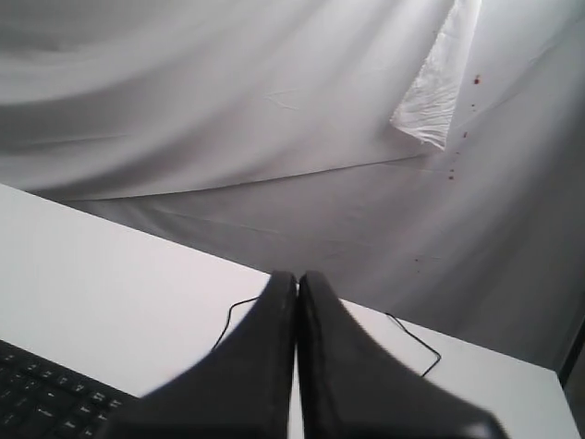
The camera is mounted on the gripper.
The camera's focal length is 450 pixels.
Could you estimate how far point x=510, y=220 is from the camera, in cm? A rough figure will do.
120 cm
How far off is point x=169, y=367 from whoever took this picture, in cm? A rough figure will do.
55 cm
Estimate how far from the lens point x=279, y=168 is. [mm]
1264 mm
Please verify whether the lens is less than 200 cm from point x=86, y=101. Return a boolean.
true
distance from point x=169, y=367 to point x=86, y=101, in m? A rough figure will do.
0.98 m
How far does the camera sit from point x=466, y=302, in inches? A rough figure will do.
51 in
